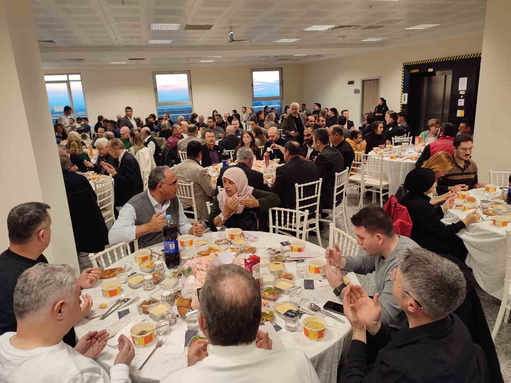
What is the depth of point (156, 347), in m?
1.636
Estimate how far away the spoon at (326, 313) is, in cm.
183.7
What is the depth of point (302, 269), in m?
2.283
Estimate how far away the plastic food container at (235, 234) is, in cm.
284.4
